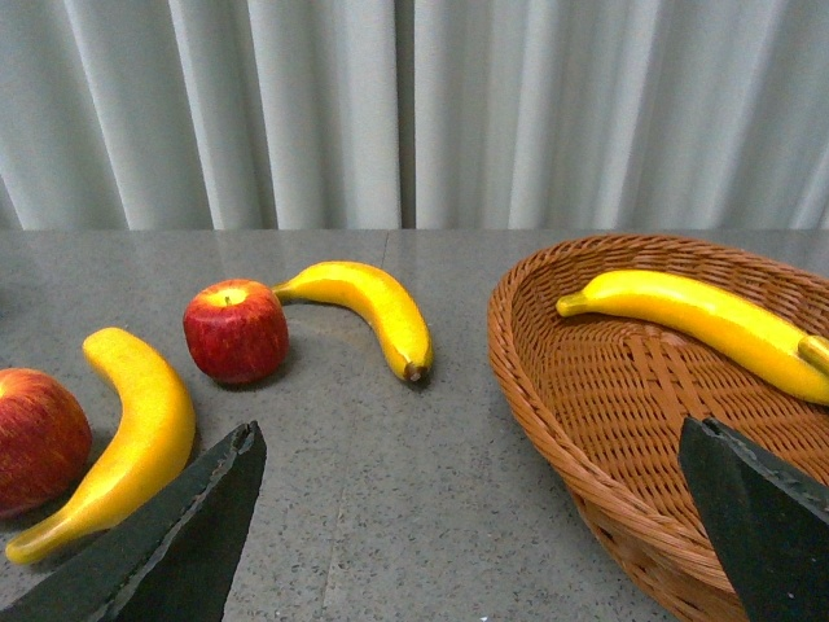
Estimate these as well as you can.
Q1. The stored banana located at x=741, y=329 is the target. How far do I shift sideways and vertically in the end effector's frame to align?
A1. In the tool frame, pointing the fingers straight at the stored banana located at x=741, y=329 calls for a shift of 21.5 cm right and 11.4 cm down.

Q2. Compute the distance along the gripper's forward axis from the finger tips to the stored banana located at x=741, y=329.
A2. 22.5 cm forward.

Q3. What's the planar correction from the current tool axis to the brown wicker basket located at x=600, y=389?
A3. Move the gripper 11.4 cm right and 14.2 cm down.

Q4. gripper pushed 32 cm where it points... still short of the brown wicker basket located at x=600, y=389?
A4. No

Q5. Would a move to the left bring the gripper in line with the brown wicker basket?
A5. No

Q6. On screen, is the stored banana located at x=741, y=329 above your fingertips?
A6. Yes.

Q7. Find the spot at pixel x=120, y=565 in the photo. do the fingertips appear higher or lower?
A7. The fingertips are higher in the photo.

